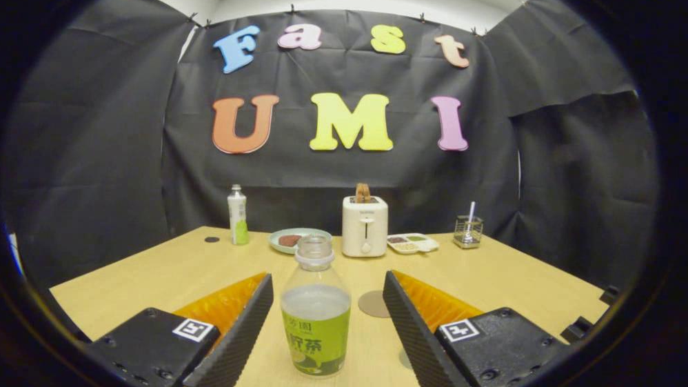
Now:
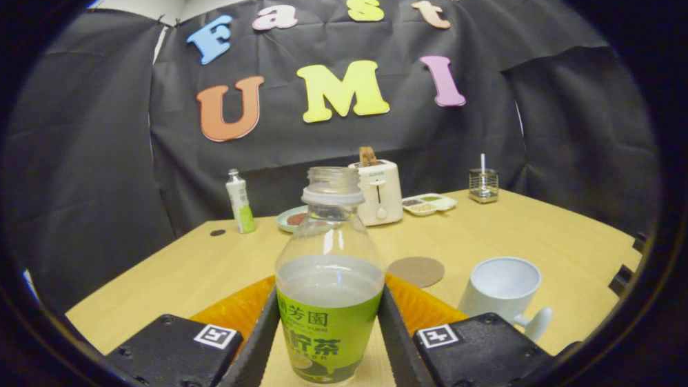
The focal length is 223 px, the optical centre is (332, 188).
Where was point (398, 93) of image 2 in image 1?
[404, 132]
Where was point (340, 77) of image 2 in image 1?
[351, 109]
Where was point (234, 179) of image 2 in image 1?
[235, 194]
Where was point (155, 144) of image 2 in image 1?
[165, 143]
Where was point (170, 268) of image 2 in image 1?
[162, 266]
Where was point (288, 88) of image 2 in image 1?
[300, 112]
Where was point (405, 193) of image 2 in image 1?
[391, 231]
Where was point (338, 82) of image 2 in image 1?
[349, 113]
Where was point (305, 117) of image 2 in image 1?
[312, 144]
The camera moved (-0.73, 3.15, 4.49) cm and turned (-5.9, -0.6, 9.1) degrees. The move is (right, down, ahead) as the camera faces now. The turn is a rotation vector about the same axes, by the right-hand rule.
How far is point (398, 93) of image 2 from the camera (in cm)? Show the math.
In image 1: (404, 132)
Lens distortion: too large to triangulate
Depth: about 79.4 cm
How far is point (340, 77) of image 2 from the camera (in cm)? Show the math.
In image 1: (351, 109)
Lens distortion: too large to triangulate
Depth: about 79.2 cm
